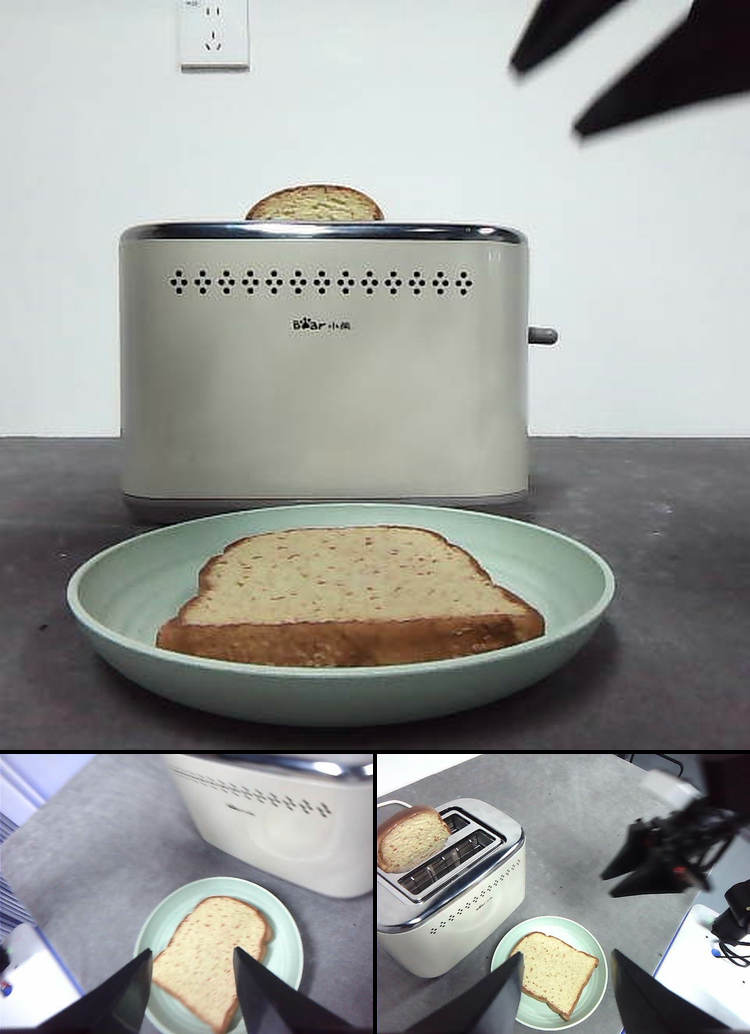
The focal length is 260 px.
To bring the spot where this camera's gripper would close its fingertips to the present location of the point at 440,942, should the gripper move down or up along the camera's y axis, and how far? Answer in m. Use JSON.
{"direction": "down", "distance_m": 0.036}

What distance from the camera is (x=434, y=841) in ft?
1.285

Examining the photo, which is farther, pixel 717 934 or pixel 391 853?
pixel 717 934

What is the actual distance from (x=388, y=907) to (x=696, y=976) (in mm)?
520

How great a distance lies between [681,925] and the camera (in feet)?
1.917

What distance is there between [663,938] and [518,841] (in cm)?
36.0

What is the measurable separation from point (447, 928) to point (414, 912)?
0.182 ft

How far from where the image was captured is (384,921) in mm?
301

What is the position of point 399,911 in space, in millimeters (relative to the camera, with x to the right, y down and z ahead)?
(-196, 20, 310)

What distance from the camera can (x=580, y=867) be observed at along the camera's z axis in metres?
0.644

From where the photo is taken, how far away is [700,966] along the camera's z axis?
1.730ft

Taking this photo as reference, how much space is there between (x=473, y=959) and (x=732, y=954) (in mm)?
511

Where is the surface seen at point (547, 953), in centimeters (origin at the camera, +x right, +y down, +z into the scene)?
(-3.7, 11.0, 48.9)

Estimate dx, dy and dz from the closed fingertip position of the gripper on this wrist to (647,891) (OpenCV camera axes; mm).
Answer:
(98, -33, 204)

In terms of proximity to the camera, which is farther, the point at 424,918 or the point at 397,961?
the point at 397,961

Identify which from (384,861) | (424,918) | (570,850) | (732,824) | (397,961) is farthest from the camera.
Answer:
(570,850)

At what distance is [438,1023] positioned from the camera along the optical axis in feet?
0.228

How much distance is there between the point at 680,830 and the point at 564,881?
33.8 centimetres

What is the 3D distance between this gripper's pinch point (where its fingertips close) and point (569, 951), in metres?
0.379

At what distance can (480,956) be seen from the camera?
481 millimetres

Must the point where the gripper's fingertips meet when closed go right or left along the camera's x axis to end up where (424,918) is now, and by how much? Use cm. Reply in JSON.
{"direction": "left", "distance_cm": 17.0}

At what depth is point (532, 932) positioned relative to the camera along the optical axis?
507mm

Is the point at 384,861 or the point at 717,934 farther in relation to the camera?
the point at 717,934

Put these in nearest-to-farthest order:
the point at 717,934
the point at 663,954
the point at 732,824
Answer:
the point at 732,824, the point at 663,954, the point at 717,934

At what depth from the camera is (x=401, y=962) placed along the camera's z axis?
0.400 m

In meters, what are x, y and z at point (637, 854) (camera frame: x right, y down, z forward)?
(0.093, -0.054, 0.353)

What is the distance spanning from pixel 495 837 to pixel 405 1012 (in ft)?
1.001
